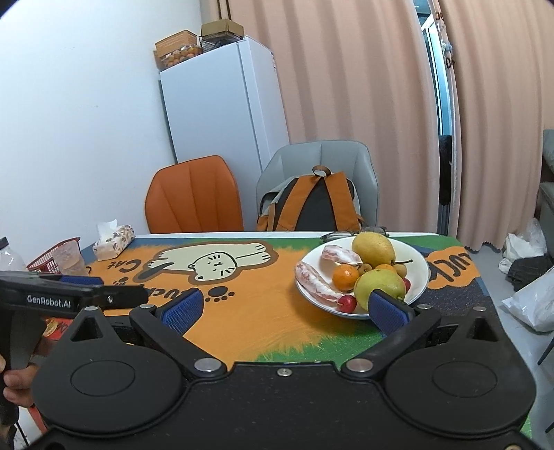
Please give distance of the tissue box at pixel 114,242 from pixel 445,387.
0.809m

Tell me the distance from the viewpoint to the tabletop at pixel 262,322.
0.361m

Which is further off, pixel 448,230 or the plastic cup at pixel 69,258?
Pixel 448,230

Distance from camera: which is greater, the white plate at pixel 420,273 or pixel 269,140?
Pixel 269,140

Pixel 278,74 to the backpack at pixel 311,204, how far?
1.047m

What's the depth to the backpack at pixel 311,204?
0.837m

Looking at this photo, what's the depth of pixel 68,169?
0.708m

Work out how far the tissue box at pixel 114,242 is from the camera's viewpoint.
0.645m

